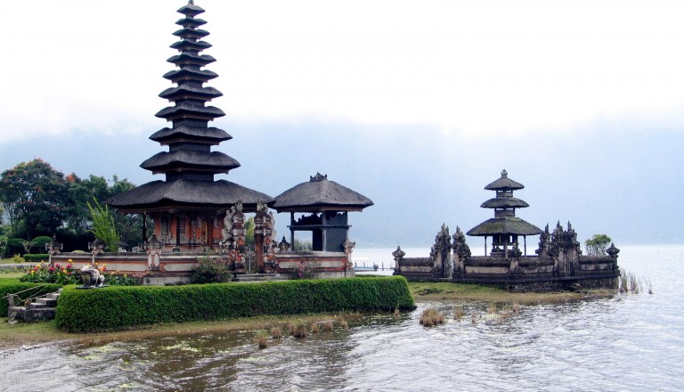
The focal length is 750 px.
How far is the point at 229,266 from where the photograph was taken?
3603 cm

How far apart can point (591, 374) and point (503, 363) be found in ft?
9.63

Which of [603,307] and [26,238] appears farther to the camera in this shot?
[26,238]

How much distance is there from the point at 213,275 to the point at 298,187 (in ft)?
52.6

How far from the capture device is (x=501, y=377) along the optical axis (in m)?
23.9

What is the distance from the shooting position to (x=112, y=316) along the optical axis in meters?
29.1

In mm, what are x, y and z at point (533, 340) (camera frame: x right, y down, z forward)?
(7889, 5977, 30859)

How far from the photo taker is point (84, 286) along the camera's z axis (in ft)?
98.3

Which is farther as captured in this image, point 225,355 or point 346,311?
point 346,311

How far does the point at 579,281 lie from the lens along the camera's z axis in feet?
176

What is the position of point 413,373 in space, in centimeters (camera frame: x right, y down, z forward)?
(233, 578, 2431)

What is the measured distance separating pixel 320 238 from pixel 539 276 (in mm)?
15205

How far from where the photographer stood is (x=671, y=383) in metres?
23.8

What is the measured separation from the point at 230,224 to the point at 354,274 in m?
7.76

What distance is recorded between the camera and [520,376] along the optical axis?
24125mm

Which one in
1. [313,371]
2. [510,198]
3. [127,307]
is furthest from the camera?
[510,198]

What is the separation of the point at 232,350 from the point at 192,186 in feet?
56.3

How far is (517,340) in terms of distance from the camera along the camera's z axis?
30.8 meters

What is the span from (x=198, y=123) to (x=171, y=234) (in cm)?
752

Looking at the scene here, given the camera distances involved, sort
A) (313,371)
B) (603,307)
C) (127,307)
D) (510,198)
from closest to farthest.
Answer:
(313,371), (127,307), (603,307), (510,198)

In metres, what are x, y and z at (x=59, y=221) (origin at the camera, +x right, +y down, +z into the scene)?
(-25.52, 2.29, 67.44)

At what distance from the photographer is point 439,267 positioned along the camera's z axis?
171ft

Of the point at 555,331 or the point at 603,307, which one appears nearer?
the point at 555,331
